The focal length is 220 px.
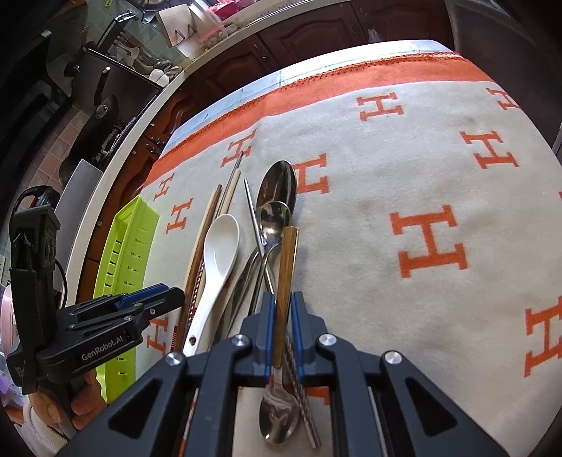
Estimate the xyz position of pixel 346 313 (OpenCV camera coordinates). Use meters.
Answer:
(0.039, 0.042, 0.120)

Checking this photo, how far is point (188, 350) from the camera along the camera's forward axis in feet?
0.435

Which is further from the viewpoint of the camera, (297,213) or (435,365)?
(297,213)

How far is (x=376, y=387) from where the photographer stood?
0.201 feet

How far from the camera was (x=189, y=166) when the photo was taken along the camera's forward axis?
11.82 inches

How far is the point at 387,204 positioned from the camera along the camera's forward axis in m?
0.133

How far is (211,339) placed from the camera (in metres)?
0.158

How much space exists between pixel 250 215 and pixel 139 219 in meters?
0.187

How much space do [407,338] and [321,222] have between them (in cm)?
9.8

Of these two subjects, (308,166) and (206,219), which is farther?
(206,219)

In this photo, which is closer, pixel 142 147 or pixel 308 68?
pixel 308 68

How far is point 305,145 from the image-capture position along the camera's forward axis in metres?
0.193

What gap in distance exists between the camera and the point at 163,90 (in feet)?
1.794

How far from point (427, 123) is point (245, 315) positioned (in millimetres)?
225

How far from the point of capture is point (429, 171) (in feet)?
0.408

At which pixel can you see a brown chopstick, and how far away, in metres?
(286, 274), 0.121 metres

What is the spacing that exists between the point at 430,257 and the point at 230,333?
149 mm

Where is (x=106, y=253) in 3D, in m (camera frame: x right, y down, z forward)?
(-0.304, 0.021, 0.281)
